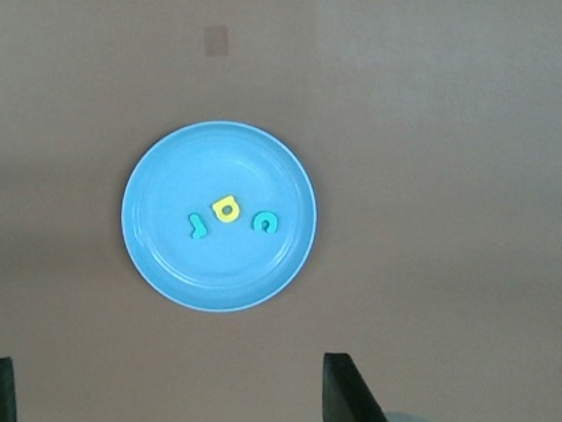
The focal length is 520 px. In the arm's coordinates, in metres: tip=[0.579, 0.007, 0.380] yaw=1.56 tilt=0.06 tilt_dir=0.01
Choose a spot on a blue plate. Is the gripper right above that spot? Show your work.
Blue plate: at (174, 266)
Going straight down, the gripper lands at: (194, 177)
Offset right in the image ≈ -0.024 m
Offset up in the image ≈ -0.094 m
Image right, in the arm's axes = (cos(yaw), sin(yaw)) = (cos(1.56), sin(1.56)) = (0.011, 1.000)
Image up, in the arm's axes = (-sin(yaw), cos(yaw)) = (-1.000, 0.011)
Move = offset right × image right + offset up × image up = -0.024 × (0.011, 1.000) + (-0.094) × (-1.000, 0.011) = (0.094, -0.025) m
New position = tip + move = (0.579, 0.007) + (0.094, -0.025) = (0.673, -0.018) m
Length of the move = √(0.094² + (-0.025)²) = 0.097 m
Lined up (within 0.02 m)? 0.097 ≥ 0.02, so no
